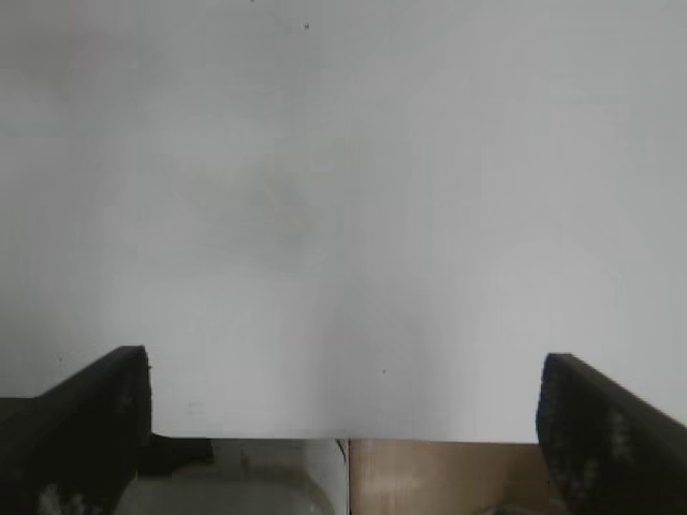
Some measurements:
[INFO] pixel <488, 146> camera range: 33.1 cm.
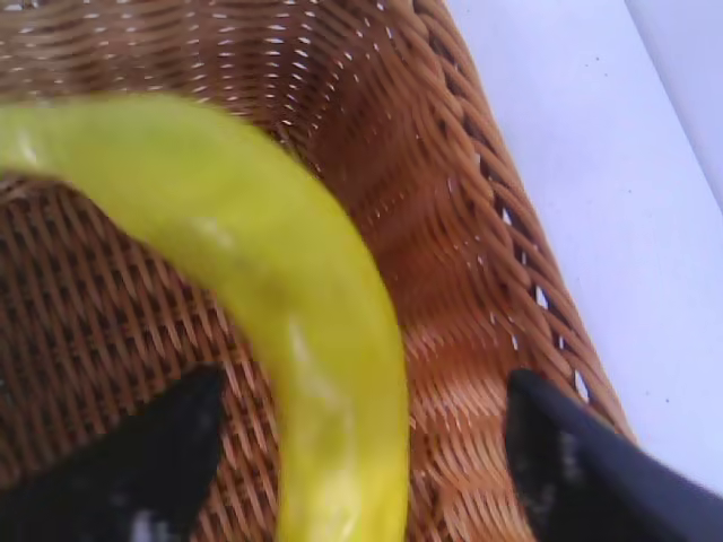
[INFO] pixel <177, 456> camera range: 8.6 cm.
